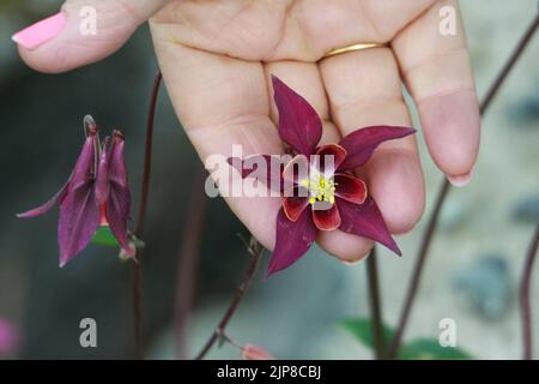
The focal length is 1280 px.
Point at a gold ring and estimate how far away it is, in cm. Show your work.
Pixel: (353, 48)
Opposite edges: (322, 57), (387, 43)
Span in pixels = sqrt((387 - 322)**2 + (57 - 43)**2) = 66 px
Actual span ~ 1.9 cm
Distance from the camera = focal length * actual span / span in pixels = 1280 * 1.9 / 66 = 36.8 cm
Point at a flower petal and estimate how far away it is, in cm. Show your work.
Pixel: (119, 195)
Opposite edges: (115, 132), (123, 250)
Span in pixels = sqrt((123 - 115)**2 + (250 - 132)**2) = 118 px
Actual span ~ 3.0 cm
Distance from the camera = focal length * actual span / span in pixels = 1280 * 3.0 / 118 = 32.5 cm
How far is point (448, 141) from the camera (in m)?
0.336
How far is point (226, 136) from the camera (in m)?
0.343
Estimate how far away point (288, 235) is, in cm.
32.5
